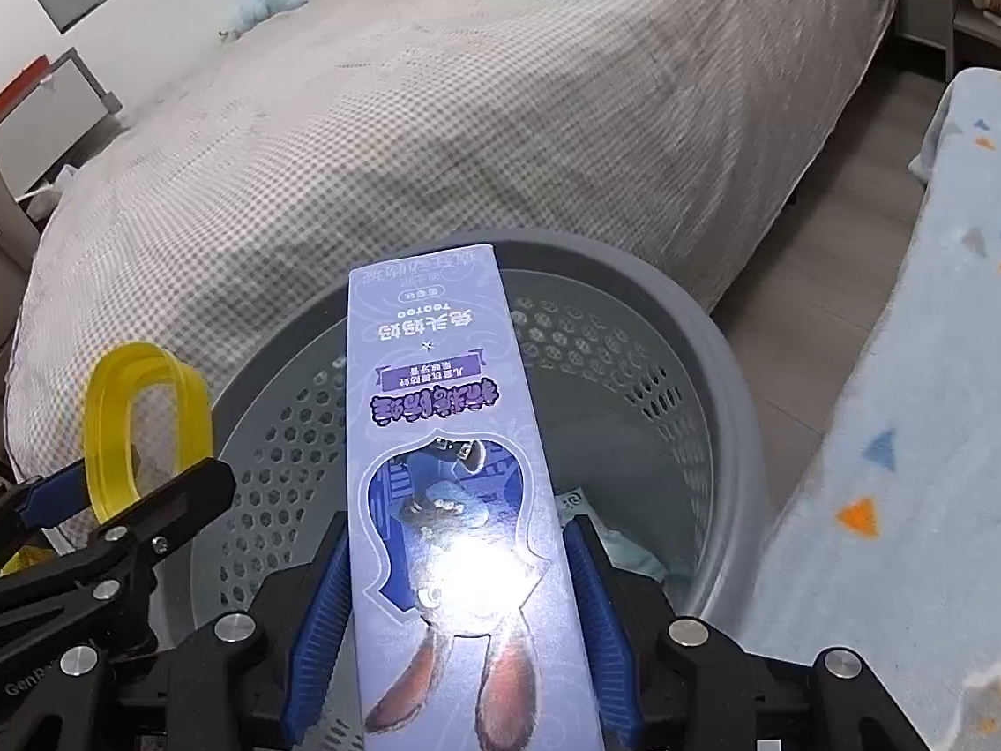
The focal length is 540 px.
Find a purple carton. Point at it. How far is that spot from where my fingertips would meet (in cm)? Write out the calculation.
Where the fingertips would meet: at (466, 540), depth ≈ 12.9 cm
Purple carton: at (483, 741), depth ≈ 7.9 cm
Ahead = object depth - fingertip depth = 7.9 - 12.9 = -5.0 cm
Right of the fingertips ≈ 0.3 cm
Down from the fingertips ≈ 2.3 cm
Straight-line distance = sqrt(ahead^2 + right^2 + down^2) = sqrt((-5.0)^2 + 0.3^2 + 2.3^2) = 5.5 cm
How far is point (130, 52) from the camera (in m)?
1.129
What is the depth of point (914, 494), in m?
0.137
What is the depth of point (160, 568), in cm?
21.3
